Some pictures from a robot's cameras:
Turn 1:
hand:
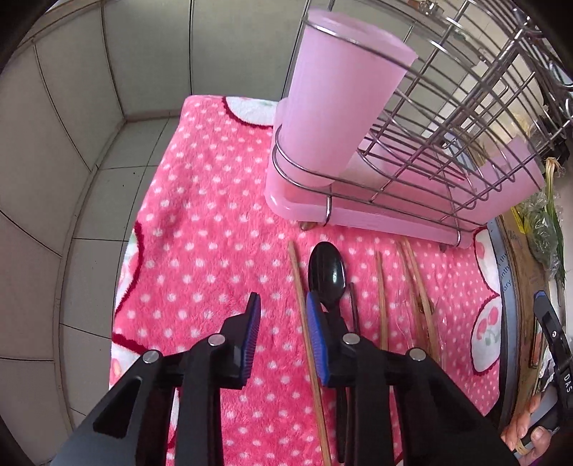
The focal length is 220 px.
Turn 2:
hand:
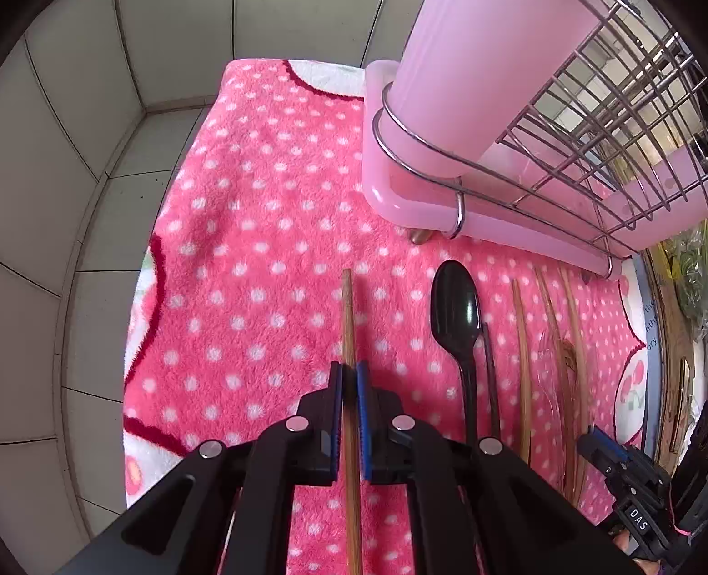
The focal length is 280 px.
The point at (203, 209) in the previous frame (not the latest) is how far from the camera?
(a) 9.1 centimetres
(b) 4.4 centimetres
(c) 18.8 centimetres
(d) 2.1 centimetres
(c) 18.8 centimetres
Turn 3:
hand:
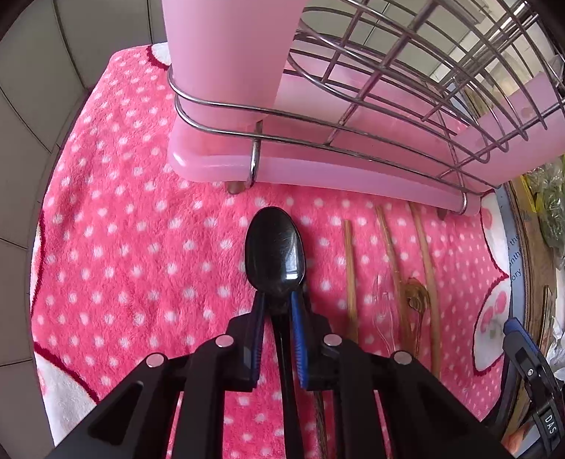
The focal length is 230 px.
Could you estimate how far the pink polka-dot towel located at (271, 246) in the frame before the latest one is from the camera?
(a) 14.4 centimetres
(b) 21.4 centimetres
(a) 14.4 centimetres
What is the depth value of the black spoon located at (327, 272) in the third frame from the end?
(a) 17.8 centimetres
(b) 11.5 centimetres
(a) 17.8 centimetres
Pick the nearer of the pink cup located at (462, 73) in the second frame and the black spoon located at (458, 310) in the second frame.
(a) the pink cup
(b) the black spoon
(a) the pink cup
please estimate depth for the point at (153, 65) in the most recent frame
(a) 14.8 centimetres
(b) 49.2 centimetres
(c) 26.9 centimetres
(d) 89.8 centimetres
(a) 14.8 centimetres
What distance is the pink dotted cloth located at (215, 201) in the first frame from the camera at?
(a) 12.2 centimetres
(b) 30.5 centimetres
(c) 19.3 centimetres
(c) 19.3 centimetres
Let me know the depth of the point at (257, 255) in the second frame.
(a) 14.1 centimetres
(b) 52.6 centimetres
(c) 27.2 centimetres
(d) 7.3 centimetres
(a) 14.1 centimetres
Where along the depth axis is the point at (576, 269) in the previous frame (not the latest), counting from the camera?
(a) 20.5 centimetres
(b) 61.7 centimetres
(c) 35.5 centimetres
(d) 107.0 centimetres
(a) 20.5 centimetres
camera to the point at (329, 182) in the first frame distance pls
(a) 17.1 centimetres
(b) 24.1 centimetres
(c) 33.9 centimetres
(a) 17.1 centimetres
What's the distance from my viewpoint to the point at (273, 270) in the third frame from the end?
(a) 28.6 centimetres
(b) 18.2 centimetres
(b) 18.2 centimetres
